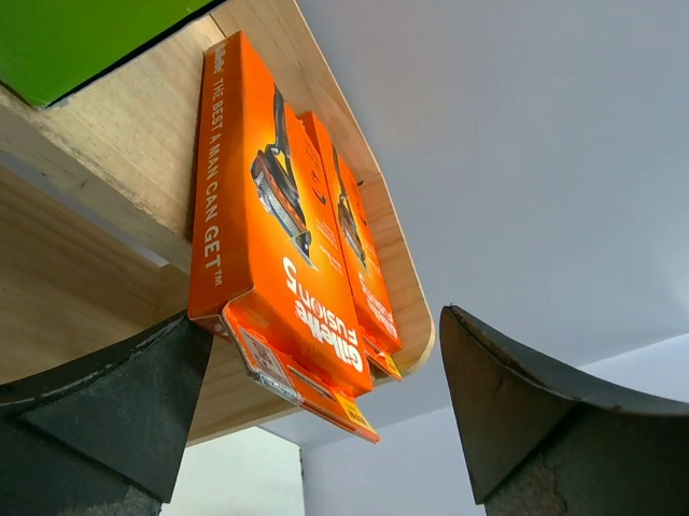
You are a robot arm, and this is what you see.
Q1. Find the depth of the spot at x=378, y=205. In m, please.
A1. Approx. 0.394 m.

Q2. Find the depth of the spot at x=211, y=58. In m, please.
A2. Approx. 0.225 m.

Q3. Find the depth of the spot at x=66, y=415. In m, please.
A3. Approx. 0.070 m.

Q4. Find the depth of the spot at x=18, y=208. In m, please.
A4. Approx. 0.337 m.

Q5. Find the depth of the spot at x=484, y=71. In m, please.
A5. Approx. 0.378 m.

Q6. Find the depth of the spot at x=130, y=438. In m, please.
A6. Approx. 0.091 m.

